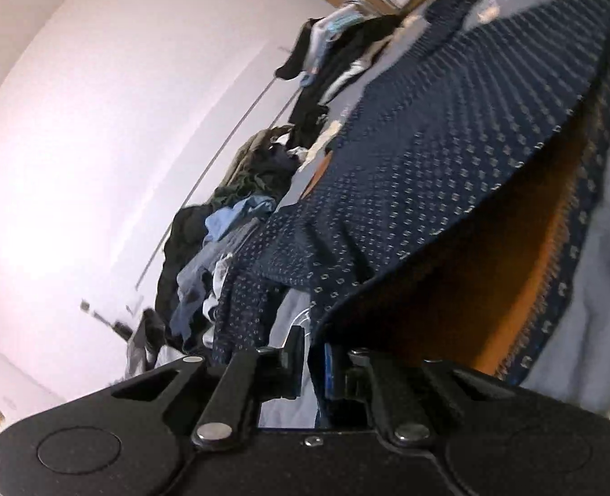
- How far off is the surface at (468, 165) from whoever took this picture? Reply in plain English.
- I'd estimate 212 millimeters.
- Work out how far the surface at (197, 229) is from the surface at (468, 165). Reply in plain English.
- Roughly 1422 millimeters.
- Which object, the surface at (528, 319) or the surface at (150, 329), has more distance to the camera? Reply in plain English.
- The surface at (150, 329), by depth.
- How far off is the surface at (545, 114) from whoever took this picture? Reply in plain English.
- I'd say 163 millimeters.
- Please tell me the depth of the surface at (197, 229) as seen from the camera. Reply in plain English.
- Somewhere near 1497 millimeters.
- dist the surface at (150, 329) to the surface at (536, 102)? Reply in plain English.
- 678 millimeters or so.
- For this image, determine the depth of the surface at (505, 106). Reply in plain English.
- The surface at (505, 106) sits about 205 millimeters away.
- how far apart the surface at (505, 106) and the surface at (528, 319)
Reply in plain English.
- Roughly 165 millimeters in a straight line.
